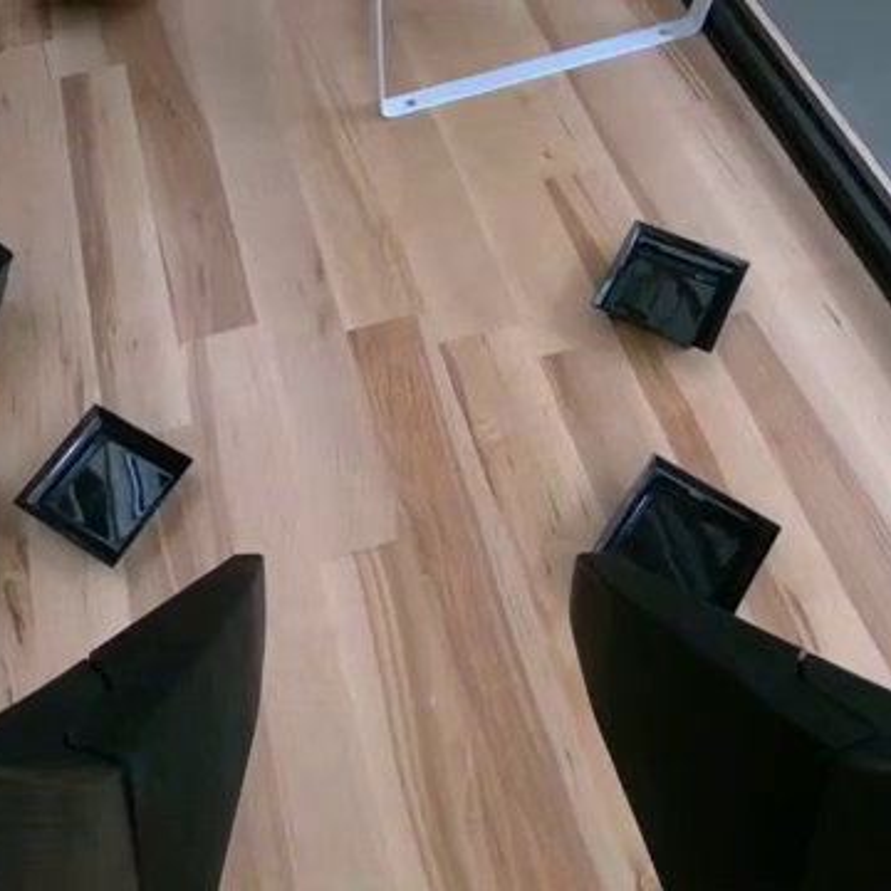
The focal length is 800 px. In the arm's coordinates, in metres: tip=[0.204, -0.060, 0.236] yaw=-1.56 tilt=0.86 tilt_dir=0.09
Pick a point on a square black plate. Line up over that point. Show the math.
Square black plate: at (100, 486)
Where the gripper would land: (433, 777)
Gap right in the image ≈ -0.153 m
Gap up in the image ≈ 0.129 m
Image right, in the arm's axes = (cos(yaw), sin(yaw)) = (cos(-1.56), sin(-1.56)) = (0.011, -1.000)
Image up, in the arm's axes = (-sin(yaw), cos(yaw)) = (1.000, 0.011)
Move = gap right × image right + gap up × image up = -0.153 × (0.011, -1.000) + 0.129 × (1.000, 0.011) = (0.127, 0.154) m
Goal = tip + move = (0.204, -0.060) + (0.127, 0.154) = (0.331, 0.094) m
Distance to move = √(0.127² + 0.154²) = 0.200 m
Lined up to begin with (within 0.02 m)? 0.200 ≥ 0.02, so no
